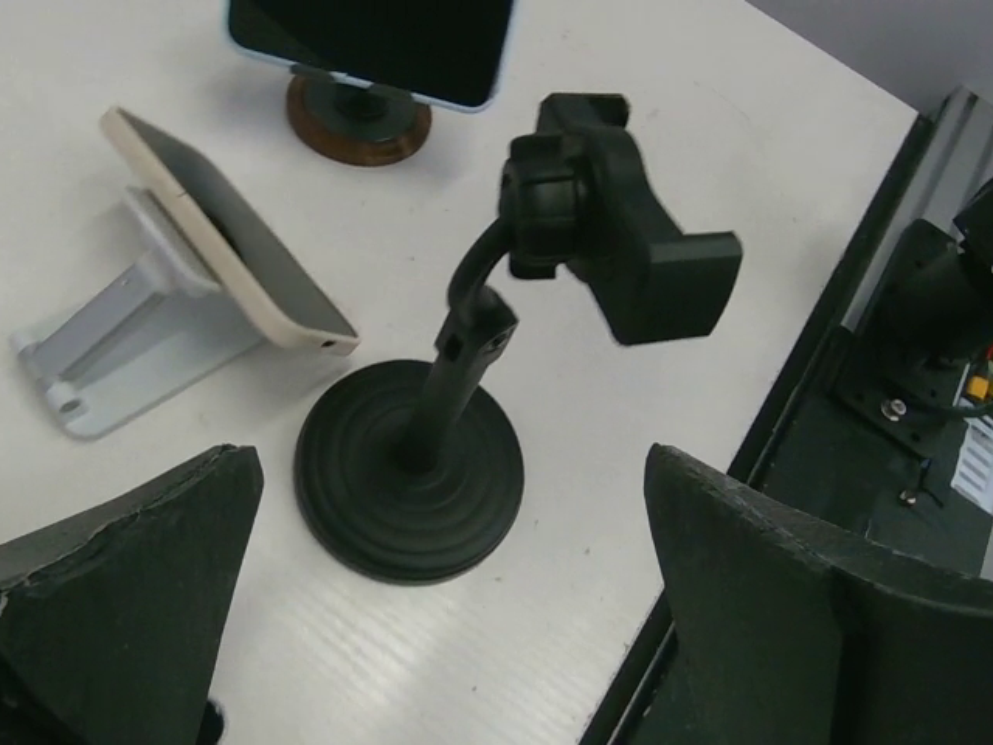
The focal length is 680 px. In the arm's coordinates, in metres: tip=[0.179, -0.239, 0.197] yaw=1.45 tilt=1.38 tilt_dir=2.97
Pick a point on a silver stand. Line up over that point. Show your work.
Silver stand: pixel (114, 356)
Going straight down, the gripper lands at: (365, 603)
Error right in the picture ~ -0.128 m
Error up in the picture ~ 0.105 m
Picture right, in the arm's axes = (cos(yaw), sin(yaw)) = (cos(1.45), sin(1.45)) = (0.121, 0.993)
Picture up, in the arm's axes = (-sin(yaw), cos(yaw)) = (-0.993, 0.121)
Move = error right * picture right + error up * picture up = -0.128 * (0.121, 0.993) + 0.105 * (-0.993, 0.121) = (-0.120, -0.114) m
Goal = tip + move = (0.179, -0.239) + (-0.120, -0.114) = (0.059, -0.353) m
Distance to move = sqrt((-0.120)**2 + (-0.114)**2) = 0.166 m
Already lined up (within 0.02 m)? 0.166 >= 0.02, so no
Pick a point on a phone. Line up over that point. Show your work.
Phone: pixel (419, 47)
Going straight down, the gripper lands at: (365, 603)
Error right in the picture ~ 0.002 m
Error up in the picture ~ 0.270 m
Picture right, in the arm's axes = (cos(yaw), sin(yaw)) = (cos(1.45), sin(1.45)) = (0.121, 0.993)
Picture up, in the arm's axes = (-sin(yaw), cos(yaw)) = (-0.993, 0.121)
Move = error right * picture right + error up * picture up = 0.002 * (0.121, 0.993) + 0.270 * (-0.993, 0.121) = (-0.268, 0.035) m
Goal = tip + move = (0.179, -0.239) + (-0.268, 0.035) = (-0.089, -0.204) m
Distance to move = sqrt((-0.268)**2 + 0.035**2) = 0.270 m
Already lined up (within 0.02 m)? 0.270 >= 0.02, so no
